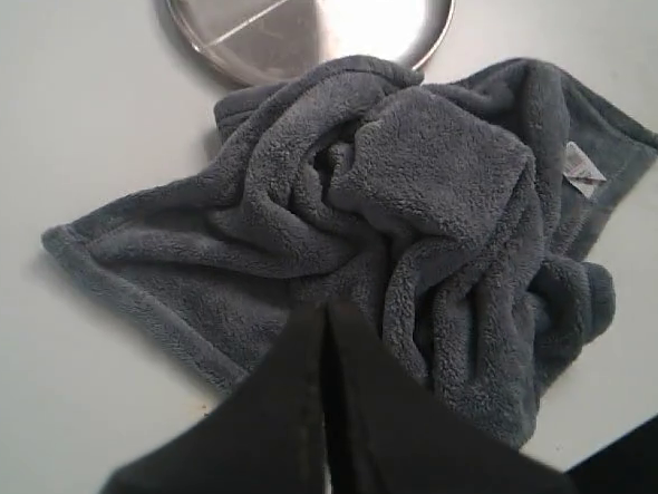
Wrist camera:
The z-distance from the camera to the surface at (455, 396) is 347 mm.
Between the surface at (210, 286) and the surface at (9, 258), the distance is 142 mm.
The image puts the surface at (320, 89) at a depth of 387 mm.
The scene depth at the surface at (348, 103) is 387 mm.
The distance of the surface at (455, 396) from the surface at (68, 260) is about 273 mm.
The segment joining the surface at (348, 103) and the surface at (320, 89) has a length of 22 mm.
